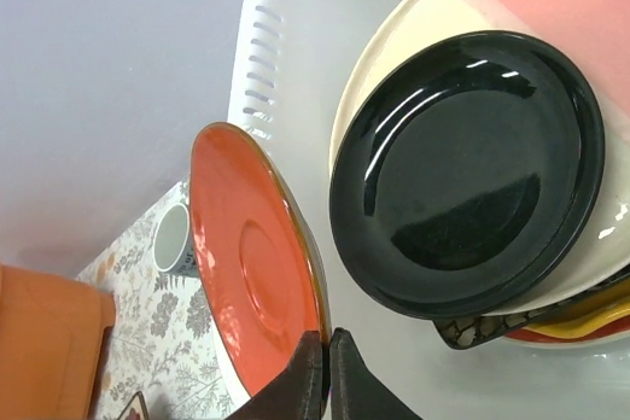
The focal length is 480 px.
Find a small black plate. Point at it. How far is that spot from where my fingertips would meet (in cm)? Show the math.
Where the fingertips would meet: at (329, 341), depth ≈ 14.9 cm
Small black plate: at (468, 169), depth ≈ 24.5 cm
Forward = object depth - fingertip depth = 24.5 - 14.9 = 9.6 cm
Right of the fingertips ≈ 7.1 cm
Down from the fingertips ≈ -7.6 cm
Distance = sqrt(forward^2 + right^2 + down^2) = sqrt(9.6^2 + 7.1^2 + (-7.6)^2) = 14.2 cm
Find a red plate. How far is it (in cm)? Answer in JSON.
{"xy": [262, 286], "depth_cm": 19.0}
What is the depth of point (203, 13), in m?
0.434
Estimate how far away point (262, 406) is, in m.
0.086
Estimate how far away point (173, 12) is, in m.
0.428
